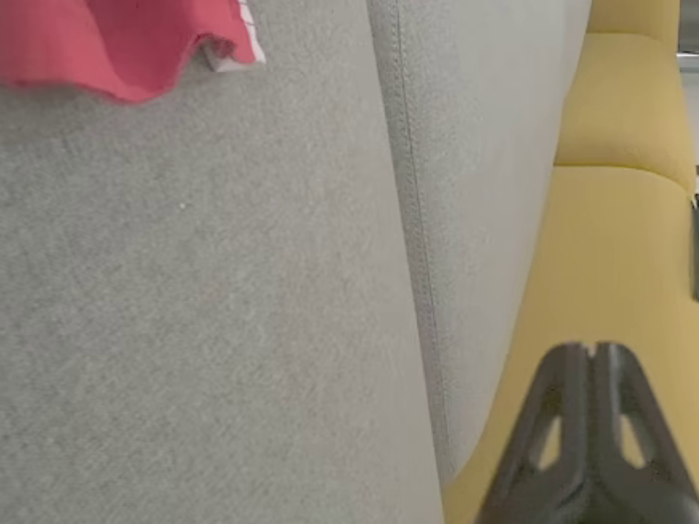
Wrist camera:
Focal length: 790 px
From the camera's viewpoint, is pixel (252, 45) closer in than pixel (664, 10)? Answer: Yes.
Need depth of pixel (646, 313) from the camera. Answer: 115.8 cm.
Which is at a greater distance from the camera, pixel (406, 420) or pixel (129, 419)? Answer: Pixel (406, 420).
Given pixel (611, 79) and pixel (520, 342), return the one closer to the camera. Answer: Pixel (520, 342).
